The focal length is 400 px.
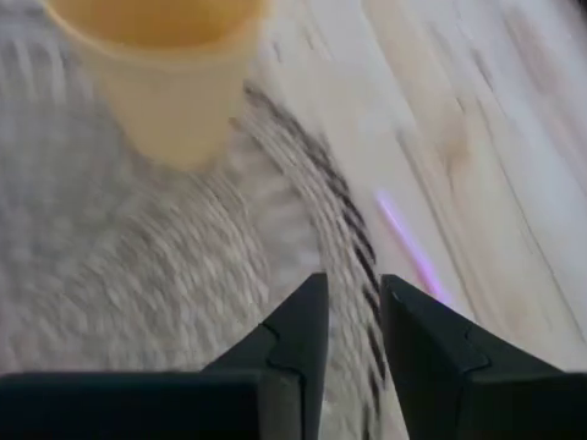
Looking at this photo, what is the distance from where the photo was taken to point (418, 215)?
0.842 ft

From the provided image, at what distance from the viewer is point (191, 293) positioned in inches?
8.49

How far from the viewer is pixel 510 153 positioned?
11.26 inches

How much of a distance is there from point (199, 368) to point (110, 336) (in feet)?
0.154

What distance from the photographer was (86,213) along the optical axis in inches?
8.66

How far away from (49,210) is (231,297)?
0.107m

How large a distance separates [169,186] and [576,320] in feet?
0.898

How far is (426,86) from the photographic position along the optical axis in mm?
294

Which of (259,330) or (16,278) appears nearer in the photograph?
(259,330)

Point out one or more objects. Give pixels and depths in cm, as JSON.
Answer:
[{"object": "thin pink stick", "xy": [415, 249], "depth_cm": 24.8}, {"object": "yellow cup", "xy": [164, 73], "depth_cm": 14.3}]

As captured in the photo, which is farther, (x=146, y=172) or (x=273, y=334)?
(x=146, y=172)

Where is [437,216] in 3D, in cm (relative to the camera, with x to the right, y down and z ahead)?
(9.6, -0.2, 25.9)

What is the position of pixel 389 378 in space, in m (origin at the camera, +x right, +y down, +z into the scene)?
(0.054, 0.088, 0.216)

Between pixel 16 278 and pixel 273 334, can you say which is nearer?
pixel 273 334

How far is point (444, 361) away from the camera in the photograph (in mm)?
63

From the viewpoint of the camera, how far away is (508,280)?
0.251 m

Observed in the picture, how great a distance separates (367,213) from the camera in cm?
25.1

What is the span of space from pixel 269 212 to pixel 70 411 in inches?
7.91
